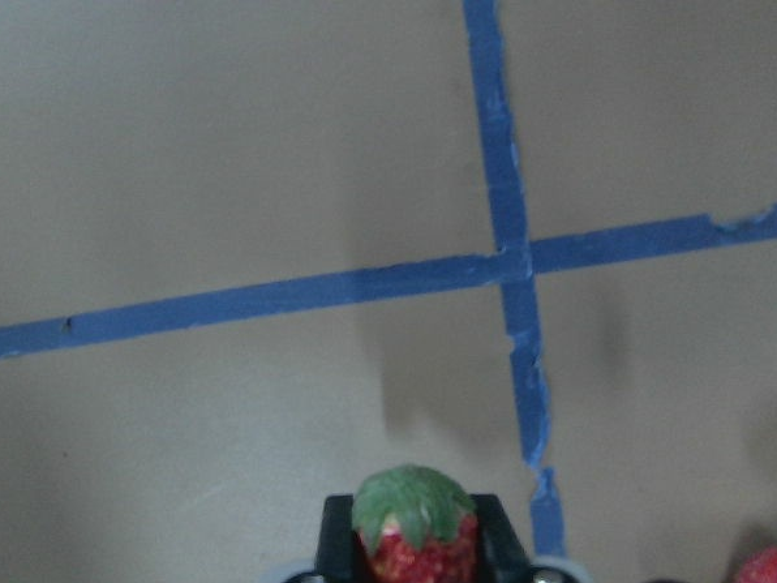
Fingertips to the strawberry at column 413, row 521: how far?
=> About 3.4 centimeters
